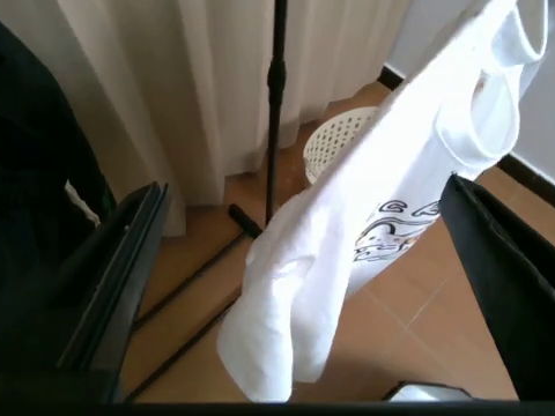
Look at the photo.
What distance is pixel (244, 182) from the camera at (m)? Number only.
1.486

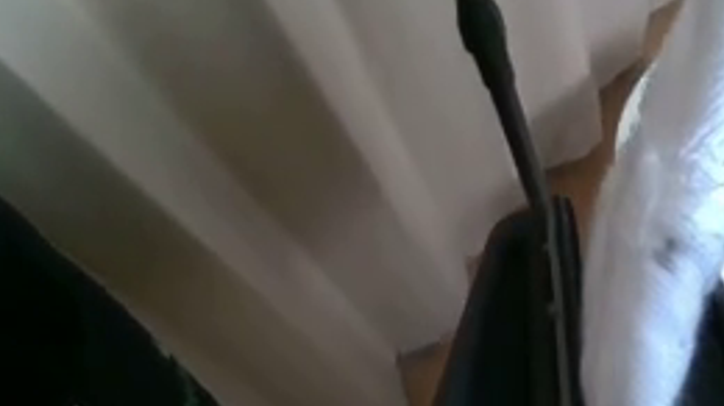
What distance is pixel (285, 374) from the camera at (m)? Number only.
1.111

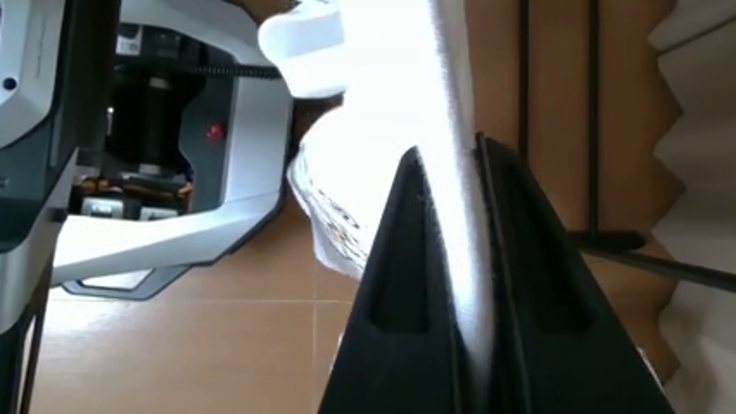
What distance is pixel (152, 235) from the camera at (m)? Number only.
0.951

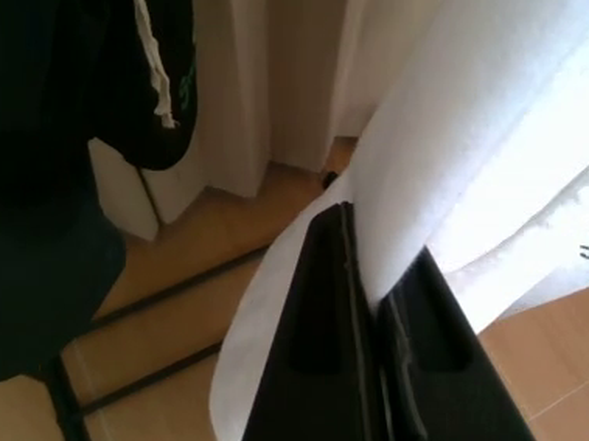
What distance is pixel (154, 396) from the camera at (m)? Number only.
1.069

